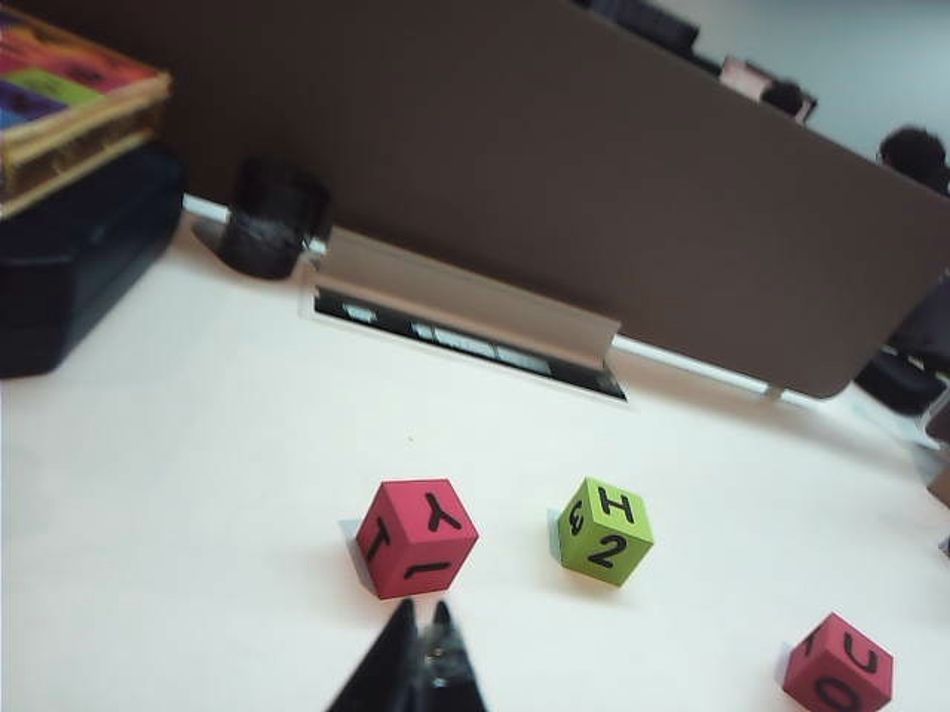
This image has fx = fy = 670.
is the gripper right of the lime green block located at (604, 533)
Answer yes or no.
No
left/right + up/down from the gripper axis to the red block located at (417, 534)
Left by 3.4 cm, down by 20.2 cm
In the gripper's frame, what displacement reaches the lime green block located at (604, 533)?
Right by 9.1 cm, down by 26.6 cm, forward by 29.9 cm
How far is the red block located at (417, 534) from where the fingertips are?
30.7 cm
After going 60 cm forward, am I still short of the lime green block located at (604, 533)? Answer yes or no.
No
